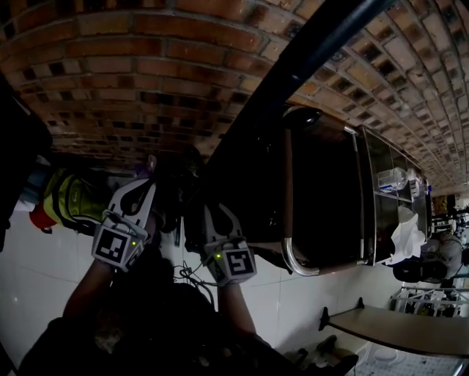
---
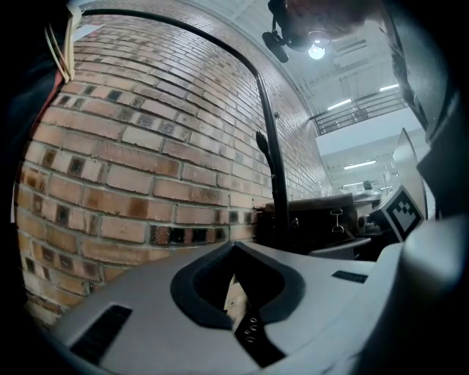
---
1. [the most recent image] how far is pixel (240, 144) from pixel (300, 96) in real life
About 5356 millimeters.
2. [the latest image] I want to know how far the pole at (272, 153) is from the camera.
About 200 millimeters.
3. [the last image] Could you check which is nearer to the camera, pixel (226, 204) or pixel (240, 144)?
Pixel (226, 204).
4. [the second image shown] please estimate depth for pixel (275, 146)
About 204 millimeters.
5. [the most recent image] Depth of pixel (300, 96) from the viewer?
About 3476 millimeters.
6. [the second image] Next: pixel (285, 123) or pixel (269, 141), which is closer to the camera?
Pixel (269, 141).
